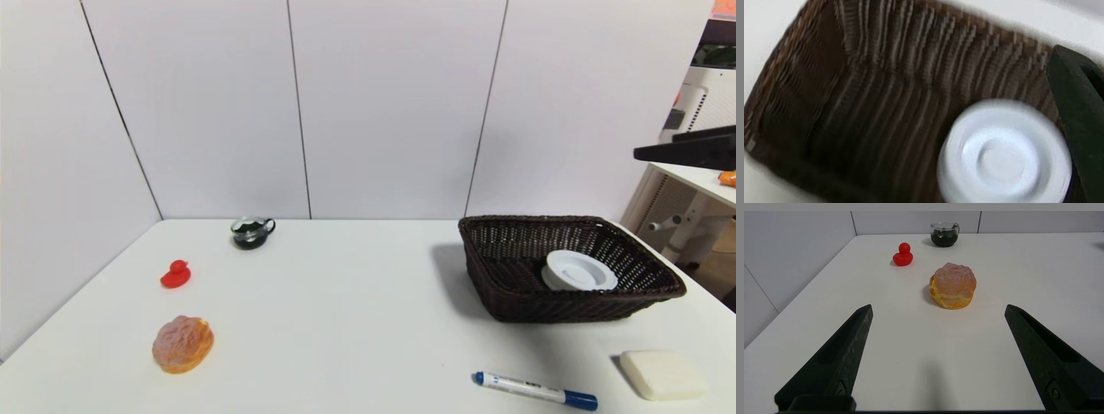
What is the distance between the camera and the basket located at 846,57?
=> 48.4 centimetres
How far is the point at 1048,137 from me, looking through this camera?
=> 45.6 centimetres
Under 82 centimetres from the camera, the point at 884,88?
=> yes
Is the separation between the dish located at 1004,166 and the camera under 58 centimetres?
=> yes
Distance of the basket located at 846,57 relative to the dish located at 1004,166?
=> 19.5 centimetres
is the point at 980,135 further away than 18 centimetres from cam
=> yes
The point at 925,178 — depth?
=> 44.5 centimetres
